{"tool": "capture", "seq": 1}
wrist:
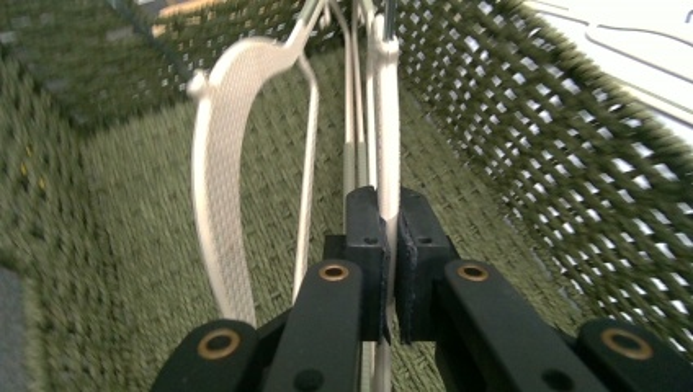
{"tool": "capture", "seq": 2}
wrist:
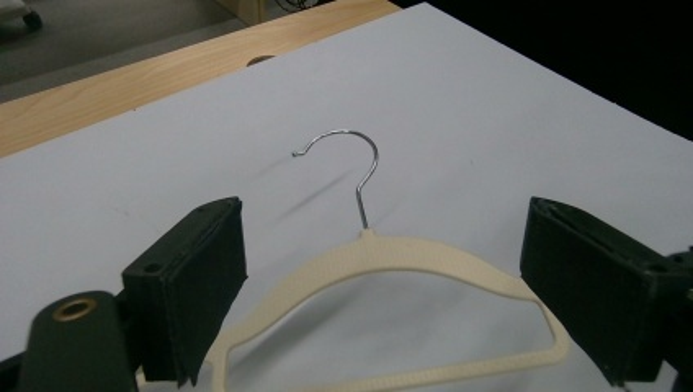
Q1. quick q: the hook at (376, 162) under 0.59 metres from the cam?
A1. Yes.

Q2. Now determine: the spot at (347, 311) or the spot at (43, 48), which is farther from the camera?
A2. The spot at (43, 48).

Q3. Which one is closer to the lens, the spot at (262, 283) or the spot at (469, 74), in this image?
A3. The spot at (262, 283).

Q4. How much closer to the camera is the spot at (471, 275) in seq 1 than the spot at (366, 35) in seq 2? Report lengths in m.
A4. 0.335 metres.

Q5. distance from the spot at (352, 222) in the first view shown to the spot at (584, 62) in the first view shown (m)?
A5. ~0.135 metres.

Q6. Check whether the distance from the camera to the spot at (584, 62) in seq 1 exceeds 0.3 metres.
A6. No.

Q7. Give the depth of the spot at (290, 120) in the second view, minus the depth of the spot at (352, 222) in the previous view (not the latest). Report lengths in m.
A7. 0.219 metres.

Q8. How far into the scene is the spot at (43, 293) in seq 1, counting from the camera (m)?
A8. ~0.158 metres.

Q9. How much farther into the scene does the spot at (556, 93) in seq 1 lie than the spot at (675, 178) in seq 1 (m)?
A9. ~0.032 metres.

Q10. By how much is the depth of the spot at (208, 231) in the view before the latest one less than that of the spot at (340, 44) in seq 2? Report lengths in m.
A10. 0.289 metres.

